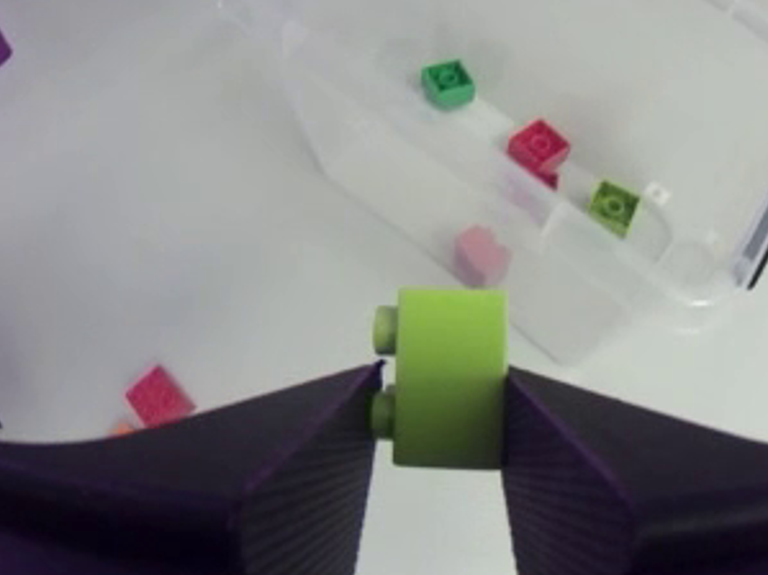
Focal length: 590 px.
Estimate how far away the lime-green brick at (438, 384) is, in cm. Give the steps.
Physical size ≈ 3.2 cm
Opposite edges: (436, 469), (442, 289)
Apparent size = √((442 − 436)² + (469 − 289)²) = 180 px
Distance from the camera = focal length × physical size ÷ apparent size = 590 × 3.2 ÷ 180 = 10.5 cm
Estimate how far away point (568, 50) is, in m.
0.366
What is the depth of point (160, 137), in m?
0.432
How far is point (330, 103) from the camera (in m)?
0.305
